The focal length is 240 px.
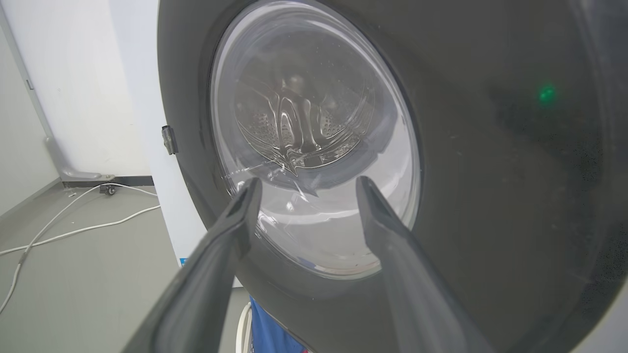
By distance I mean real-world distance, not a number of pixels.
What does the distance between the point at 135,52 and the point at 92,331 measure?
0.652 metres

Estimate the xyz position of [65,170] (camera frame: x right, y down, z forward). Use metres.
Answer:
(-1.064, 0.005, 0.993)

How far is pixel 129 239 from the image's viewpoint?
0.816m

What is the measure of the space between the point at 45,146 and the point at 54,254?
0.476 m

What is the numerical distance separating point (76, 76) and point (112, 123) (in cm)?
20.0

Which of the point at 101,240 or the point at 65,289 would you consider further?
the point at 101,240

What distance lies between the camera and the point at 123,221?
894mm

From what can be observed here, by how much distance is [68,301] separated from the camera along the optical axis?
1.990 feet

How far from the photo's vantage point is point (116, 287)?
0.655 m

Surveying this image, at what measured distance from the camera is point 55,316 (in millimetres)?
567

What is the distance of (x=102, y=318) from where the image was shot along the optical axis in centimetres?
57.3

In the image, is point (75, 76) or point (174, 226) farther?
point (75, 76)

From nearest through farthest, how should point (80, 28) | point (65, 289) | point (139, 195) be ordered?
point (65, 289) → point (80, 28) → point (139, 195)

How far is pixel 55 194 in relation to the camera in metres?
1.001

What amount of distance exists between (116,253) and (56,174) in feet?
1.865

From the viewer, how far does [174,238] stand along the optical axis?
1.766ft

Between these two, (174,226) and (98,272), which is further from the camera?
(98,272)

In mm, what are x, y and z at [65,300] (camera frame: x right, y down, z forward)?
(-664, 355, 606)

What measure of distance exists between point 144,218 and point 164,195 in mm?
570

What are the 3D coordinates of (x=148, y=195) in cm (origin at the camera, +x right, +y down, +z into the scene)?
(-71.6, 11.7, 104.4)

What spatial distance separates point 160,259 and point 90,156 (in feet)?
2.086

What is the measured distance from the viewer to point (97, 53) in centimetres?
83.1

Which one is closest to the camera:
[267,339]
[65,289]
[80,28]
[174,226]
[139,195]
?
[267,339]
